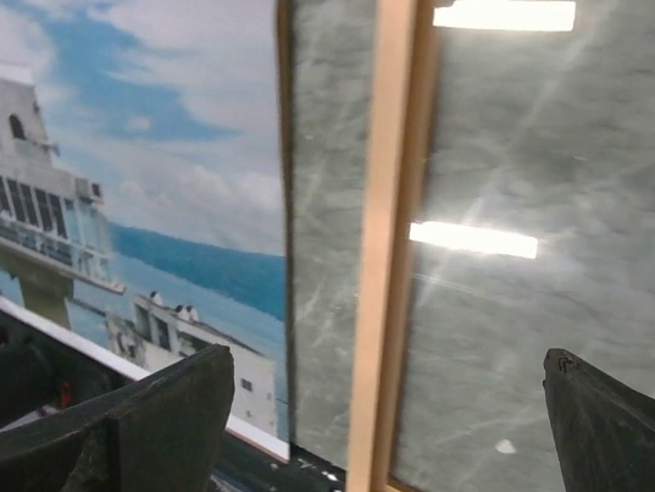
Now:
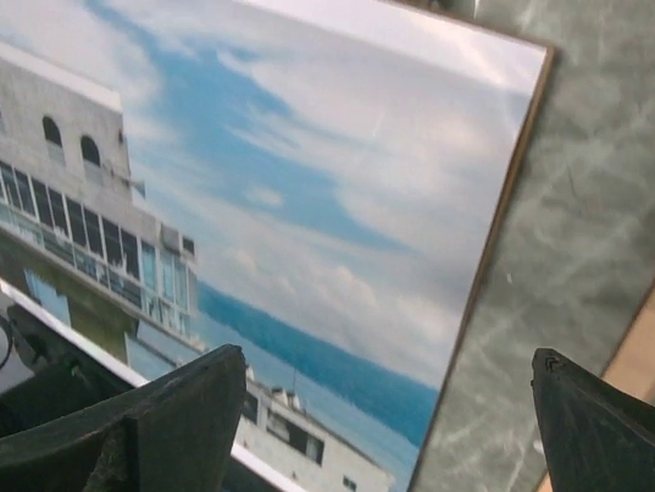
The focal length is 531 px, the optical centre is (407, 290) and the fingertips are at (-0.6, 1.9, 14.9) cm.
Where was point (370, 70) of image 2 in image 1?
out of view
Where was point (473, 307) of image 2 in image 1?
[291, 171]
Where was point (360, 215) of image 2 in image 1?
[200, 114]
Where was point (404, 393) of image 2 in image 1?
[263, 271]
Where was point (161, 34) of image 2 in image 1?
[49, 8]
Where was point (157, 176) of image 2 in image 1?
[66, 133]
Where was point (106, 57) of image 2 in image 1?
[16, 40]
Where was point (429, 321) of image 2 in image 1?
[263, 193]
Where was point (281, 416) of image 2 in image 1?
[186, 334]
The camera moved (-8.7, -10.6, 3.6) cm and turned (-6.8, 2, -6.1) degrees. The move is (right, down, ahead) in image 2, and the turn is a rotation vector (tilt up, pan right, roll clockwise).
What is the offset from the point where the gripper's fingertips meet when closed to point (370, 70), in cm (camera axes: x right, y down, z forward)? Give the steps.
Same point in image 1: out of view, so can't triangulate
Estimated depth: about 19.8 cm
Right of the camera = (x - centre x) * depth / focal length = (370 - 407) * 19.8 / 531 = -1.4 cm
Down from the camera = (y - centre y) * depth / focal length = (70 - 290) * 19.8 / 531 = -8.2 cm
From the fingertips = (right, down, depth) - fingertips = (-1.4, -8.2, 19.8) - (-0.6, 1.9, 14.9) = (-0.8, -10.1, 4.9) cm
Between the fingers? no
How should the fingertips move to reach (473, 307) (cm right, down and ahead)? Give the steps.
Same point in image 1: (291, 171)
Lens distortion: small
Without the rotation = (291, 171) rotated by (6.8, -2, 6.1) degrees = (284, 88)
Shift in y = 88 - 307 = -219 px
Pixels from centre = 88 - 290 = -202 px
Depth = (focal length * move down - pixels from centre * move ahead) / shift = (531 * (-10.6) - (-202) * 3.6) / (-219) = (-5628.6 - (-727.2)) / (-219) = -4901.4 / (-219) = 22.4 cm
Right of the camera = (x - centre x) * depth / focal length = (473 - 407) * 22.4 / 531 = 2.8 cm
Down from the camera = (y - centre y) * depth / focal length = (307 - 290) * 22.4 / 531 = 0.7 cm
From the fingertips = (right, down, depth) - fingertips = (2.8, 0.7, 22.4) - (-0.6, 1.9, 14.9) = (3.4, -1.2, 7.5) cm
Between the fingers? no
